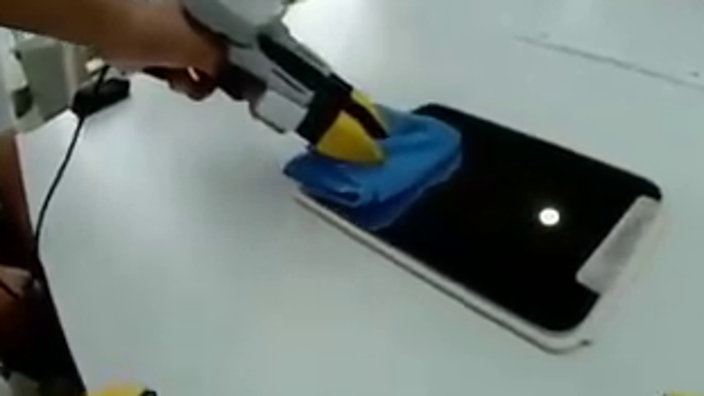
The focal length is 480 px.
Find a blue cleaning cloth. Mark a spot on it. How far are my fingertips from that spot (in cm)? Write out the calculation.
Where the fingertips would meet: pixel (417, 377), depth ≈ 12.8 cm
Blue cleaning cloth: pixel (372, 195), depth ≈ 32.2 cm
Ahead = object depth - fingertip depth = 32.2 - 12.8 = 19.4 cm
Right of the fingertips ≈ -1.5 cm
Down from the fingertips ≈ -4.6 cm
Distance = √(ahead² + right² + down²) = √(19.4² + (-1.5)² + (-4.6)²) = 20.0 cm
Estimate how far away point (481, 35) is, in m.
0.593
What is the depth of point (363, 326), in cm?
25.1
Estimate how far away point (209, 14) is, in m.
0.286
